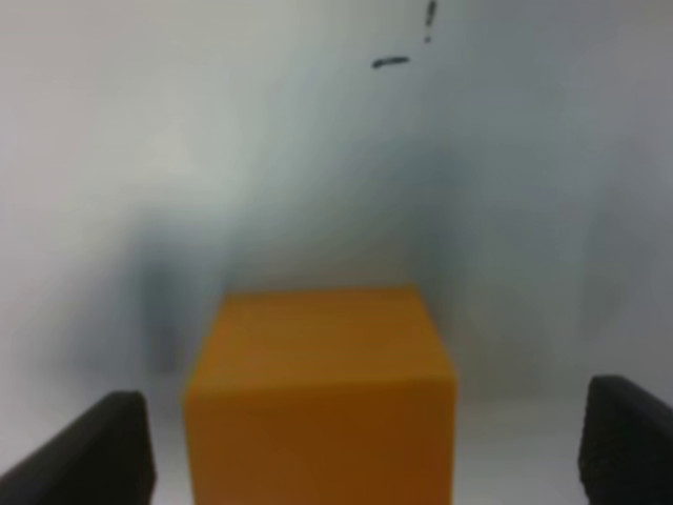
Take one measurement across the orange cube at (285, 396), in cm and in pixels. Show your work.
Real span ≈ 3.9 cm
Edges: (186, 396), (455, 396)
Apparent span = 455 − 186 = 269 px
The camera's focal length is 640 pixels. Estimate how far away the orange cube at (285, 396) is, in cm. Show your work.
Distance from the camera = focal length × real span ÷ apparent span = 640 × 3.9 ÷ 269 = 9.3 cm
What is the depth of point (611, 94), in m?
0.127
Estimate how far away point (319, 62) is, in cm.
12.2
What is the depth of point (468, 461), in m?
0.146
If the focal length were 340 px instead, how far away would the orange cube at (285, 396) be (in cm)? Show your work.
Distance from the camera = focal length × real span ÷ apparent span = 340 × 3.9 ÷ 269 = 4.9 cm
